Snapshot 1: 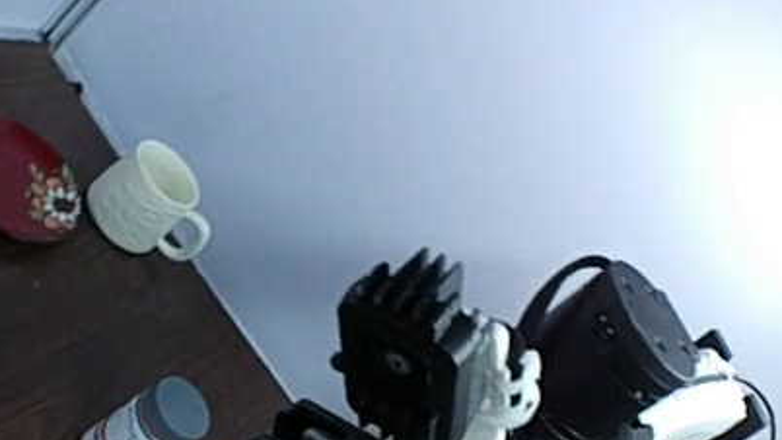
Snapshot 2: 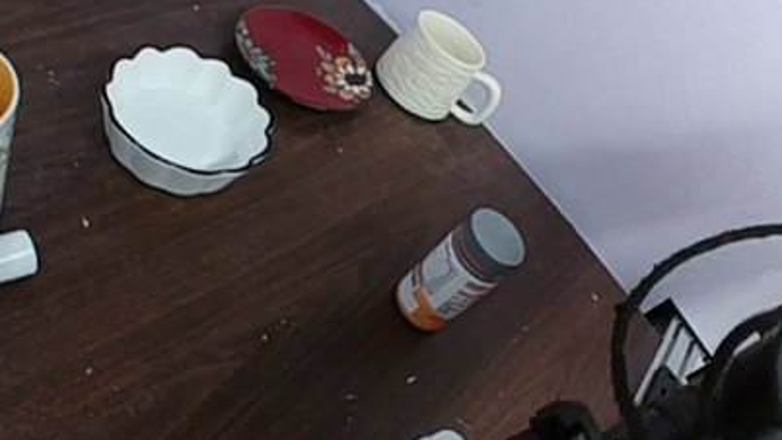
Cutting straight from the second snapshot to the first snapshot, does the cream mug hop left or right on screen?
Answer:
Left.
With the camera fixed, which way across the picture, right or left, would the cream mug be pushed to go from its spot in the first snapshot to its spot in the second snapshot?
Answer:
Right.
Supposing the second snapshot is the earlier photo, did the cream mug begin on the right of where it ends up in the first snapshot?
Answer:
Yes.
